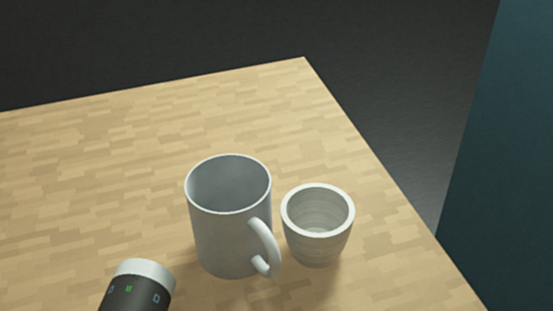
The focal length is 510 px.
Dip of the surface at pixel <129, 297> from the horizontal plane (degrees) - 8°
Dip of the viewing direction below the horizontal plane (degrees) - 41°
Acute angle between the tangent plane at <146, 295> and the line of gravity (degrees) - 56°
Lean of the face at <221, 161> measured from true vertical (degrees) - 0°
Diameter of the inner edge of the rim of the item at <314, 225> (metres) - 0.06 metres
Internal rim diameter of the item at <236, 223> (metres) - 0.07 metres
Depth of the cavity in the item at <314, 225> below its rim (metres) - 0.05 metres
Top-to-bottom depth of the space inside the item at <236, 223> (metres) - 0.08 metres
